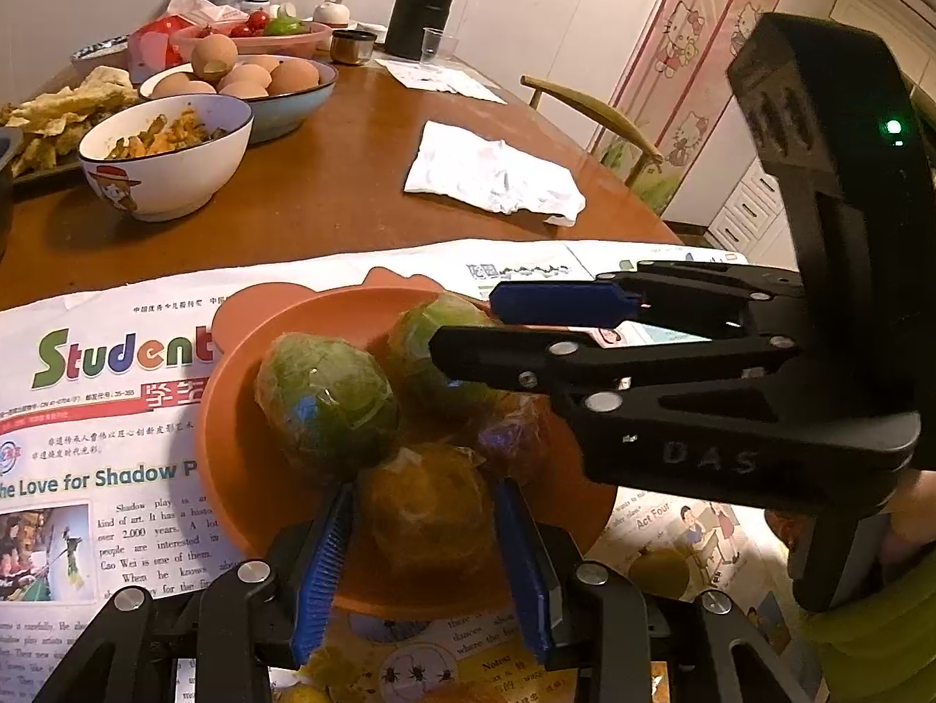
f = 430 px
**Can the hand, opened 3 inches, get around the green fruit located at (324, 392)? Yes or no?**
Yes

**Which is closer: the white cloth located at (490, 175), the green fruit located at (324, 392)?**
The green fruit

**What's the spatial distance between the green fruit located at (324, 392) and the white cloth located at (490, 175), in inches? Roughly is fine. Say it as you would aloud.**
Eleven inches

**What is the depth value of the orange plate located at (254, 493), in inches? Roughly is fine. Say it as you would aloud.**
Five inches

